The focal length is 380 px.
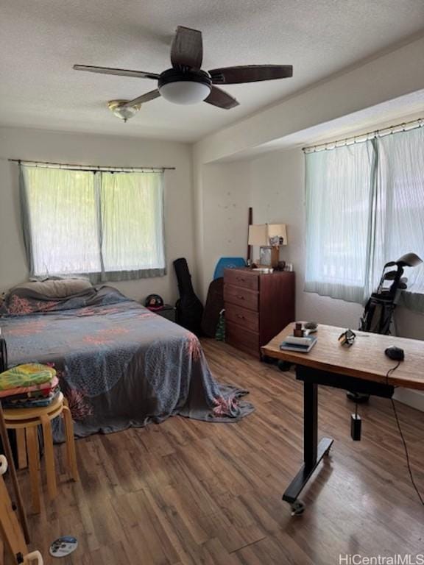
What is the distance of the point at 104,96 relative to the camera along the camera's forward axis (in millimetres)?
3209

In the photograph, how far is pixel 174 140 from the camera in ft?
16.3

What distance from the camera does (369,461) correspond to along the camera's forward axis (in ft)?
7.57

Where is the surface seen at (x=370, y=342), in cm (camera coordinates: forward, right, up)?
(202, 84, -32)

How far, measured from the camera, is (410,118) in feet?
9.75

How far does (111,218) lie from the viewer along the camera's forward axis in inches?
186

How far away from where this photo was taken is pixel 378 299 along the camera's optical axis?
3.03 metres

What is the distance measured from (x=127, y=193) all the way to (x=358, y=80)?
3.00 m

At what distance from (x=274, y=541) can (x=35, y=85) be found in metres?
3.41

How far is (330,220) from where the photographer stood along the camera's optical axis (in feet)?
12.3

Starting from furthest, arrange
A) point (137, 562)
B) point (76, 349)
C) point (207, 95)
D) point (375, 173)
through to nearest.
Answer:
point (375, 173) → point (76, 349) → point (207, 95) → point (137, 562)

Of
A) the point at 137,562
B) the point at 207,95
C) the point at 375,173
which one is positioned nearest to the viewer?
the point at 137,562

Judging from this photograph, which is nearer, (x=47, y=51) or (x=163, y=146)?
(x=47, y=51)

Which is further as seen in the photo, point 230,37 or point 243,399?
point 243,399

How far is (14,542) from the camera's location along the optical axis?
1.33 meters

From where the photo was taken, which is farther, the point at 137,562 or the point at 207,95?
the point at 207,95

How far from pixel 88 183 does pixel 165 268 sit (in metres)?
1.45

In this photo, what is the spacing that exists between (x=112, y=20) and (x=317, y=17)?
3.64 feet

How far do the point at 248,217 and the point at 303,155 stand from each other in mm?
1315

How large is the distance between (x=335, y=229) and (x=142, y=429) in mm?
2520

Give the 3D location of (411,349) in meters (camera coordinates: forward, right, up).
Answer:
(1.89, 1.00, -0.33)

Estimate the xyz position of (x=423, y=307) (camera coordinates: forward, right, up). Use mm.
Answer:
(2936, 1638, -197)

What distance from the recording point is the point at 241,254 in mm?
5309
